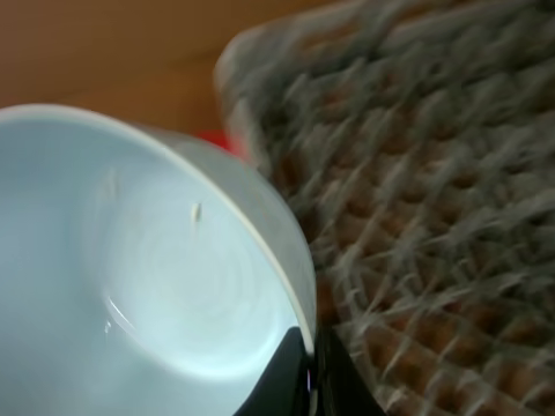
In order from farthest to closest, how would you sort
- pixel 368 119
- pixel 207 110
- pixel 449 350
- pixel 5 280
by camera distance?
pixel 207 110
pixel 368 119
pixel 449 350
pixel 5 280

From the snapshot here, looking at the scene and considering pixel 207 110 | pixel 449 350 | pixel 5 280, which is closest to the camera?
pixel 5 280

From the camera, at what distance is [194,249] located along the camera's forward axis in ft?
0.457

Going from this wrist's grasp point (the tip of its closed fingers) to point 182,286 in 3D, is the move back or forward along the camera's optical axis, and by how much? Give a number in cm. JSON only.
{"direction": "forward", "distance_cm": 5.1}

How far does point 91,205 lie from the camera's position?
5.53 inches

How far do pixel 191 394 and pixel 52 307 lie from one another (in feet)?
0.201

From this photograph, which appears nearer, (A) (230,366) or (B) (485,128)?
(A) (230,366)

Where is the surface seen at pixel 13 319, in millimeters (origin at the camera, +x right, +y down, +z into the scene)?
(-92, 39, 139)

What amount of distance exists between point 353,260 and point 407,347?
0.090 metres

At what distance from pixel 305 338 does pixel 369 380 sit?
281 mm

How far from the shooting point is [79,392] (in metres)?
0.145

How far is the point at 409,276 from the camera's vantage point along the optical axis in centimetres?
33.9

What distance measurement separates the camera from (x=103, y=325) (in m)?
0.155

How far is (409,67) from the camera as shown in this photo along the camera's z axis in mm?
367

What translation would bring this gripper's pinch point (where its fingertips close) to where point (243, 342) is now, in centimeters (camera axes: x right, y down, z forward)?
(-2.1, 1.7, 5.0)

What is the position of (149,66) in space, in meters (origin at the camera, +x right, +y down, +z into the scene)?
(-0.155, -0.174, 0.473)

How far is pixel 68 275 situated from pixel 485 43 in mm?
398

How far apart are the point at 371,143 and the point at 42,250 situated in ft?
0.986

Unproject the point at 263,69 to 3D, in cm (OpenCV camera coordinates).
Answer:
(-1.3, -13.3, 36.2)

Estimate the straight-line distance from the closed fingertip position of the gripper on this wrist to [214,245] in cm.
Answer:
5.6

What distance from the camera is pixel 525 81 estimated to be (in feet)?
1.142

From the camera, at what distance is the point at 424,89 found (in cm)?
36.5

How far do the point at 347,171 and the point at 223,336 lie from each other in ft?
0.839

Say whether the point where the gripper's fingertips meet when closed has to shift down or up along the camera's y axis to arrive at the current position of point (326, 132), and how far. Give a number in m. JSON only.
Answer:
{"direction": "up", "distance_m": 0.111}

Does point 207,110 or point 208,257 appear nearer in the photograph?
point 208,257

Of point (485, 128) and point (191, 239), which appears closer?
point (191, 239)

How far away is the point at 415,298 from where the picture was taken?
0.333 meters
